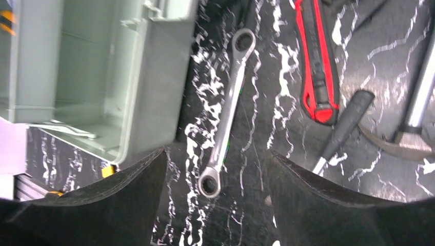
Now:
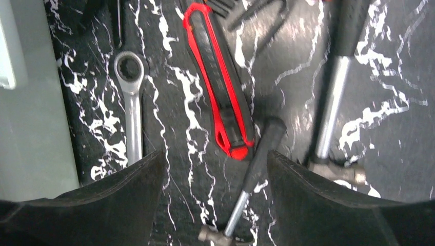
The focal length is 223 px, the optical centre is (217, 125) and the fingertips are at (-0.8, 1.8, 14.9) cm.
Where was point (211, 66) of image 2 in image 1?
[311, 39]
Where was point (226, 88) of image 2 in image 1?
[322, 57]
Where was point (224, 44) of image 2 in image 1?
[325, 24]
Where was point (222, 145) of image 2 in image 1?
[308, 106]
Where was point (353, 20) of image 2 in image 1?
out of view
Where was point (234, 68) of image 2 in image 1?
[329, 44]
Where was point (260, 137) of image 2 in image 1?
[346, 107]
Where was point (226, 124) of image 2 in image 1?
[316, 85]
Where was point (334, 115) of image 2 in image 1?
[428, 88]
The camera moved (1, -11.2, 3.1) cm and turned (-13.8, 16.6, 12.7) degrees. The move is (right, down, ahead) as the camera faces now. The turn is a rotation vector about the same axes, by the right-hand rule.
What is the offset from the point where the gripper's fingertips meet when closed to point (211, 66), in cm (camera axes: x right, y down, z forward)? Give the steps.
Match in image 1: (311, 39)
Lens distortion: small
Corrected for the turn = (311, 39) rotated by (13.8, -16.6, -12.7) degrees = (221, -35)
Shift in y = -35 - 66 = -101 px
Pixels from centre = -35 - 125 = -160 px
Depth = (focal length * move down - pixels from centre * move ahead) / shift = (223 * (-11.2) - (-160) * 3.1) / (-101) = (-2497.6 - (-496)) / (-101) = -2001.6 / (-101) = 19.8 cm
Right of the camera = (x - centre x) * depth / focal length = (211 - 217) * 19.8 / 223 = -0.5 cm
Down from the camera = (y - centre y) * depth / focal length = (66 - 125) * 19.8 / 223 = -5.2 cm
Offset = (right, down, depth) - fingertips = (-0.5, -5.2, 19.8) - (-0.8, 1.8, 14.9) = (0.3, -7.0, 4.9) cm
If I closed now, would that point be between the fingertips? no
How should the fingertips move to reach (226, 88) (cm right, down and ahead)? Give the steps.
Match in image 1: (322, 57)
Lens distortion: small
Corrected for the turn = (322, 57) rotated by (13.8, -16.6, -12.7) degrees = (235, -15)
Shift in y = -15 - 88 = -103 px
Pixels from centre = -15 - 125 = -140 px
Depth = (focal length * move down - pixels from centre * move ahead) / shift = (223 * (-11.2) - (-140) * 3.1) / (-103) = (-2497.6 - (-434)) / (-103) = -2063.6 / (-103) = 20.0 cm
Right of the camera = (x - centre x) * depth / focal length = (226 - 217) * 20.0 / 223 = 0.8 cm
Down from the camera = (y - centre y) * depth / focal length = (88 - 125) * 20.0 / 223 = -3.3 cm
Offset = (right, down, depth) - fingertips = (0.8, -3.3, 20.0) - (-0.8, 1.8, 14.9) = (1.6, -5.1, 5.1) cm
If I closed now, would that point be between the fingertips? no
